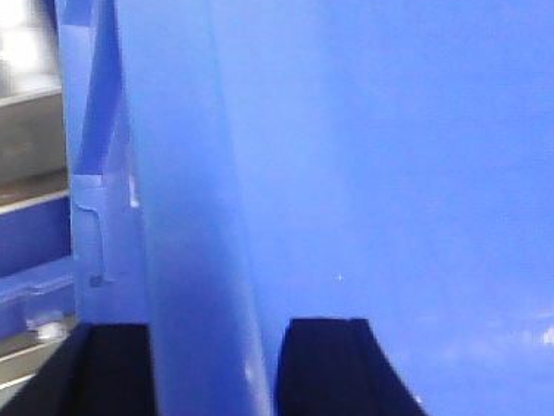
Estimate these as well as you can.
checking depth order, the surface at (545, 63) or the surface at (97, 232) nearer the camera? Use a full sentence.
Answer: Of the surface at (97, 232) and the surface at (545, 63), the one nearer the lens is the surface at (97, 232).
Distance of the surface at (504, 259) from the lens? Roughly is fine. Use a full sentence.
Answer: The camera is separated from the surface at (504, 259) by 303 mm.
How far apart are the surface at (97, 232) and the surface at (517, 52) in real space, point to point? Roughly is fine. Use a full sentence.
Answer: Measured point to point, the surface at (97, 232) and the surface at (517, 52) are 226 mm apart.
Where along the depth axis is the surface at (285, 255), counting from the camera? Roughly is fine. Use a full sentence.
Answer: The estimated depth of the surface at (285, 255) from the camera is 285 mm.
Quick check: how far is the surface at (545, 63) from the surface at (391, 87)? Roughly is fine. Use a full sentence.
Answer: The actual distance between the surface at (545, 63) and the surface at (391, 87) is close to 78 mm.
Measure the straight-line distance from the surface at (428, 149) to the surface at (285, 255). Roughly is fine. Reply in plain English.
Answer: Straight-line distance, the surface at (428, 149) to the surface at (285, 255): 80 mm.
